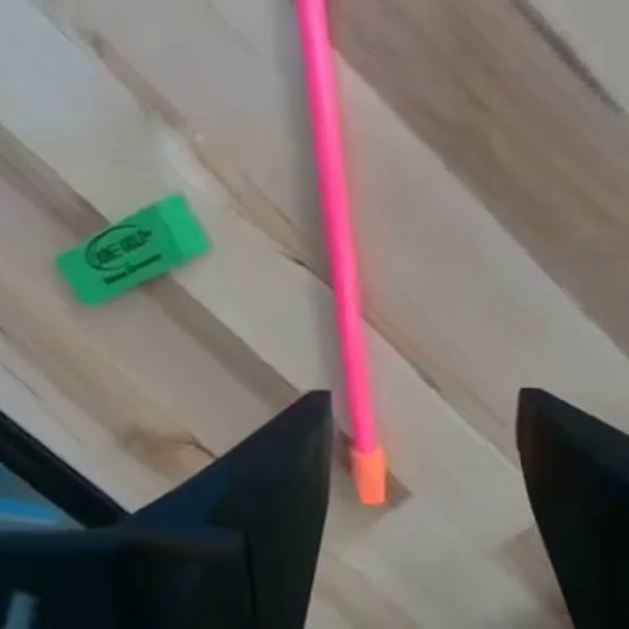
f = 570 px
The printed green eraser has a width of 2.0 centimetres.
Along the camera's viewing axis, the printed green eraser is 18.0 centimetres out.
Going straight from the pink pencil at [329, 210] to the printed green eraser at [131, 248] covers 6.6 centimetres.
